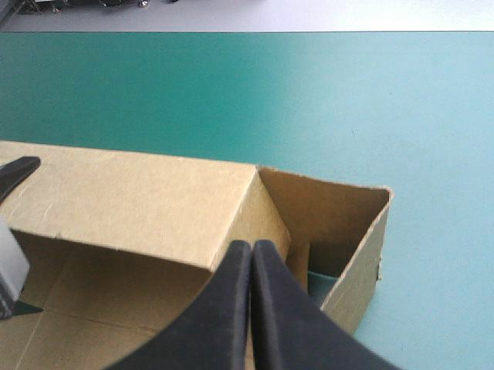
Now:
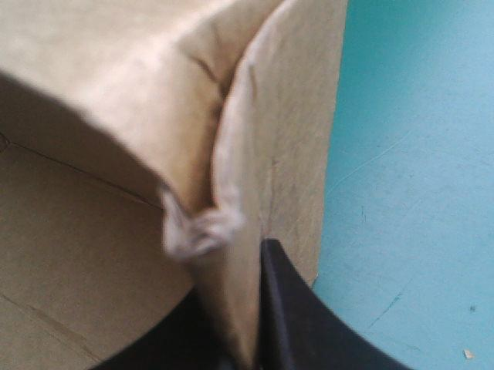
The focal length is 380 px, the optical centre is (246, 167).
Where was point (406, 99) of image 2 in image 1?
[297, 160]
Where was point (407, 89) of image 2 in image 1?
[296, 154]
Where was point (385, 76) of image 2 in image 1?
[283, 150]
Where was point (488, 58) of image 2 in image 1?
[330, 125]
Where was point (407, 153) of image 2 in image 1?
hidden
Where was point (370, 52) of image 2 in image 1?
[270, 137]
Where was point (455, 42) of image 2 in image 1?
[311, 120]
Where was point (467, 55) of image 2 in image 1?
[319, 126]
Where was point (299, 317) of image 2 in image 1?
on the gripper
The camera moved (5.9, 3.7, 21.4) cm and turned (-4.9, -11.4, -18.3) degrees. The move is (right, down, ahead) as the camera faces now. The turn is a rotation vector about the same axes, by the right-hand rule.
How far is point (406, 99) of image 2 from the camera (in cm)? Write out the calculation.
Match in image 1: (297, 160)
Lens distortion: small
Corrected for the turn = (297, 160) rotated by (4.9, 11.4, 18.3) degrees = (381, 156)
Shift in y = 156 - 99 = 57 px
Pixels from centre = 156 - 167 = -11 px
Depth = (focal length * move down - pixels from centre * move ahead) / shift = (380 * 3.7 - (-11) * 21.4) / 57 = (1406 - (-235.4)) / 57 = 1641.4 / 57 = 28.8 cm
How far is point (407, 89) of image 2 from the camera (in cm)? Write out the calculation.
Match in image 1: (296, 154)
Lens distortion: small
Corrected for the turn = (296, 154) rotated by (4.9, 11.4, 18.3) degrees = (382, 150)
Shift in y = 150 - 89 = 61 px
Pixels from centre = 150 - 167 = -17 px
Depth = (focal length * move down - pixels from centre * move ahead) / shift = (380 * 3.7 - (-17) * 21.4) / 61 = (1406 - (-363.8)) / 61 = 1769.8 / 61 = 29.0 cm
